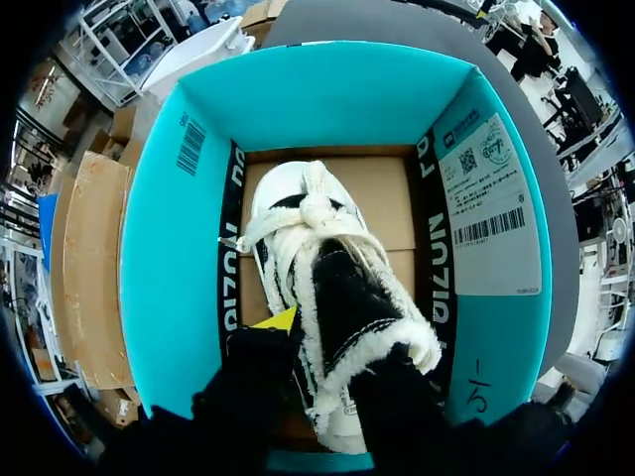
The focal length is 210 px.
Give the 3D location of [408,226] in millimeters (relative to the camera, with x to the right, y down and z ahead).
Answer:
(92, -7, 205)

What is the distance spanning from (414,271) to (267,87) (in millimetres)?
211

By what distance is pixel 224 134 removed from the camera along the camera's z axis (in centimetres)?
16.2

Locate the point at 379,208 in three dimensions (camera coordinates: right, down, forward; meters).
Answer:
(0.062, -0.026, 0.211)

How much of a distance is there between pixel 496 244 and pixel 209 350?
214mm

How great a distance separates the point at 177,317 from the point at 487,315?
0.672ft

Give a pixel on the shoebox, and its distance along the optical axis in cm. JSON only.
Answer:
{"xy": [328, 94], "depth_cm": 13.2}

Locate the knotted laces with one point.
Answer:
[316,208]

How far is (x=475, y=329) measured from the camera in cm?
11.0

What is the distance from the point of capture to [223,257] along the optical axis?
0.163 m

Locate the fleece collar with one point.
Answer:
(398,336)

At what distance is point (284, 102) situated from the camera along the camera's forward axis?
0.450 ft

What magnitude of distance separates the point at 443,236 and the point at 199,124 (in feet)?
0.719

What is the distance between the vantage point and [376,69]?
105 millimetres

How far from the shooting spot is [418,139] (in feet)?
0.596

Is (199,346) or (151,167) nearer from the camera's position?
(151,167)

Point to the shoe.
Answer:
(328,267)

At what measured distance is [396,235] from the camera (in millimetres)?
205

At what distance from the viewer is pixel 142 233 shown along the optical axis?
0.084 meters

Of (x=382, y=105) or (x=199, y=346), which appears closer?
(x=199, y=346)

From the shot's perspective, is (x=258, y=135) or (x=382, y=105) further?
(x=258, y=135)
